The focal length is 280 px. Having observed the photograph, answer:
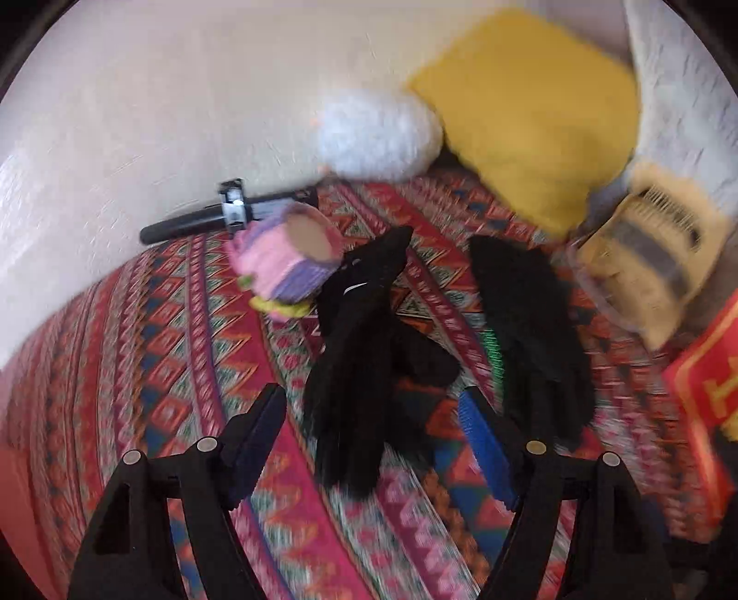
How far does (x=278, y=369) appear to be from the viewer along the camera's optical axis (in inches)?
11.30

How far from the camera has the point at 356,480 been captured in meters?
0.214

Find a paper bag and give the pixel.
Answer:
[645,249]

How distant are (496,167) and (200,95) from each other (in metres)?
0.488

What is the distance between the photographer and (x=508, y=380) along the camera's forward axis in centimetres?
25.6

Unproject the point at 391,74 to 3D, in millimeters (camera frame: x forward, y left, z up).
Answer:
(376, -42, 421)

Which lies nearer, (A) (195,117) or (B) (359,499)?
(B) (359,499)

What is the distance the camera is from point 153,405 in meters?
0.258

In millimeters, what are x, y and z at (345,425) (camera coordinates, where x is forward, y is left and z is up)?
(238, 20, -102)

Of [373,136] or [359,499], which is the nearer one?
[359,499]

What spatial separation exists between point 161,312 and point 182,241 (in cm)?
17.0

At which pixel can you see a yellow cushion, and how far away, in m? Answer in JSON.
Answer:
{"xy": [530, 115], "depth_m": 0.282}

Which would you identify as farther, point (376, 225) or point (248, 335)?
point (376, 225)

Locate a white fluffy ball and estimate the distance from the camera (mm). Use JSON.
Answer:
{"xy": [378, 134], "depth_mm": 421}

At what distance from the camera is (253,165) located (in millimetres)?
433

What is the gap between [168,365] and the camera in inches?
11.45

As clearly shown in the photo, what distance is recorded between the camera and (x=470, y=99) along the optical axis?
343mm

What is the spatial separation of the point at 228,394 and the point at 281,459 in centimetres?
9.3

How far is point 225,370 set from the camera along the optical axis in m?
0.286

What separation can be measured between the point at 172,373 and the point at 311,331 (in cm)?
18.7

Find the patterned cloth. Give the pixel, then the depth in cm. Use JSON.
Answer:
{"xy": [184, 351], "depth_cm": 30.2}
